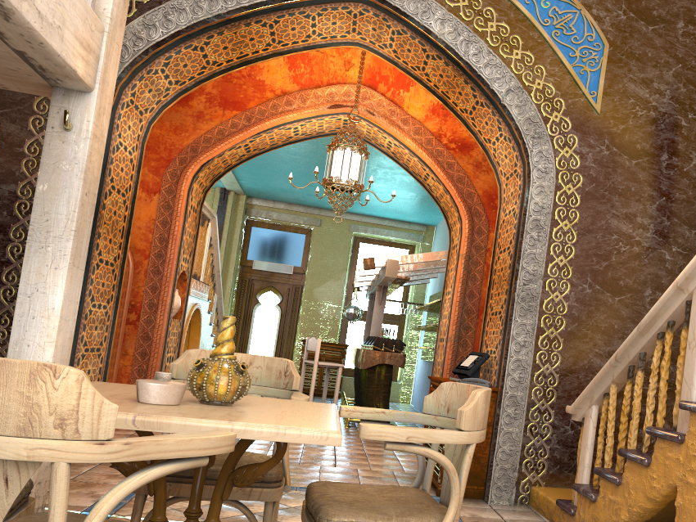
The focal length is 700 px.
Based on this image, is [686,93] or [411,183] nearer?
[686,93]

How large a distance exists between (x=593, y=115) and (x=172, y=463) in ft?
18.9

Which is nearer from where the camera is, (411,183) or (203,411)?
(203,411)

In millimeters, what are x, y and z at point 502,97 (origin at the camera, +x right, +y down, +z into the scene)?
(1381, -1506, 6425)

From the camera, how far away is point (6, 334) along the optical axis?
20.2ft

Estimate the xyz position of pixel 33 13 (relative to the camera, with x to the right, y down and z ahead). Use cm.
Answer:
(-131, -103, 343)

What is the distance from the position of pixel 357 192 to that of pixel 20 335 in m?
5.21

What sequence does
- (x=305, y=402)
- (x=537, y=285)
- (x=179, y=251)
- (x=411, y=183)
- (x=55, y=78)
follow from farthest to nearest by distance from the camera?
(x=411, y=183), (x=179, y=251), (x=537, y=285), (x=55, y=78), (x=305, y=402)

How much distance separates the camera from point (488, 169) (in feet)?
31.9

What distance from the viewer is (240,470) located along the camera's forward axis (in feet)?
8.67

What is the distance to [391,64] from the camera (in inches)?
302

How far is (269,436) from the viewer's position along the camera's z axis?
7.44ft

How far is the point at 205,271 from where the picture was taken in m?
12.2

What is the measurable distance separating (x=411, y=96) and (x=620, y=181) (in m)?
3.88

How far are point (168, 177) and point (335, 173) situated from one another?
2257mm

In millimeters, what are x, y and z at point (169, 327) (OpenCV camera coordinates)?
(-2218, 877, 9583)

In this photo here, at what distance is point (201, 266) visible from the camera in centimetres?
1177

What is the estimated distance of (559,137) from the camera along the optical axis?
21.3 feet

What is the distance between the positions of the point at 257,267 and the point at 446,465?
15.0m

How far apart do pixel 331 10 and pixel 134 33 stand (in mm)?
1675

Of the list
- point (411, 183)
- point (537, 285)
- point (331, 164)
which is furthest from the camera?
point (411, 183)

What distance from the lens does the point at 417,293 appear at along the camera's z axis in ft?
56.8
